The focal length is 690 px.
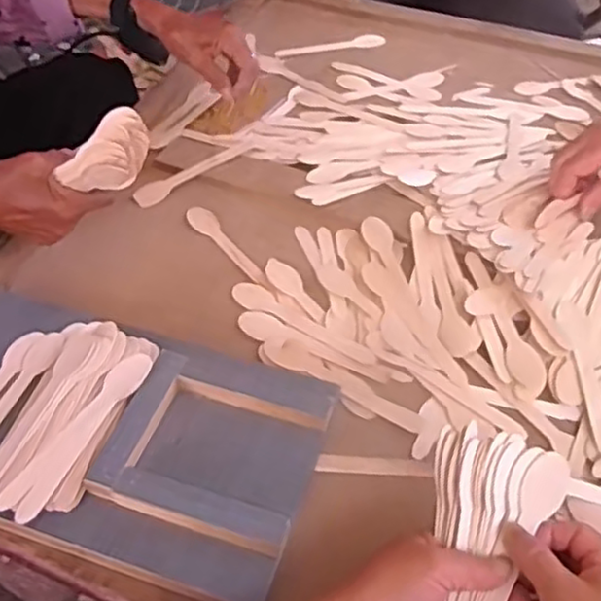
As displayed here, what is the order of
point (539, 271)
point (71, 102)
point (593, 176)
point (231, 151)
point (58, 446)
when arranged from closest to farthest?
point (58, 446)
point (539, 271)
point (593, 176)
point (231, 151)
point (71, 102)

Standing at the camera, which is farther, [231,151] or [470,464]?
[231,151]

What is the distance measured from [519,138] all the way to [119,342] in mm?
515

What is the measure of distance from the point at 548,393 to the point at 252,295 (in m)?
0.28

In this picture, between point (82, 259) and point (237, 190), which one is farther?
point (237, 190)

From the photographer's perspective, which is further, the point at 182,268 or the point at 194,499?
the point at 182,268

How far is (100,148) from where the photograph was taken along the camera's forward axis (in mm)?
597

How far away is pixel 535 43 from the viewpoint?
94.1 cm

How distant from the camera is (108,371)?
1.780ft

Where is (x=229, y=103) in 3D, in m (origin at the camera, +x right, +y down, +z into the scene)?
(-0.086, -0.236, 0.832)

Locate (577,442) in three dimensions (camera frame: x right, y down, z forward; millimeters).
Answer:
(218, 113, 547)

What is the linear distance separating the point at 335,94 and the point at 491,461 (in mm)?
564

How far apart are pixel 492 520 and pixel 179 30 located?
0.62 m

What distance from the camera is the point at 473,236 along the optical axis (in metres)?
0.68

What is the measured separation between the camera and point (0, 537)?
0.48 m

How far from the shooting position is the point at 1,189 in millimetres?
604

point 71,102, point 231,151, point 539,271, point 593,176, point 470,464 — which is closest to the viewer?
point 470,464

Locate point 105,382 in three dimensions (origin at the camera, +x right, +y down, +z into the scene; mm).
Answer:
(-153, 64, 535)

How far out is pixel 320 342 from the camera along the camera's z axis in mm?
617

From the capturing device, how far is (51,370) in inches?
21.81

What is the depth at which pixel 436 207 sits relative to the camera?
707 mm

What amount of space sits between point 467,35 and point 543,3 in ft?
0.51

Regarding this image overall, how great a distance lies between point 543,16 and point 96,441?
0.89 m
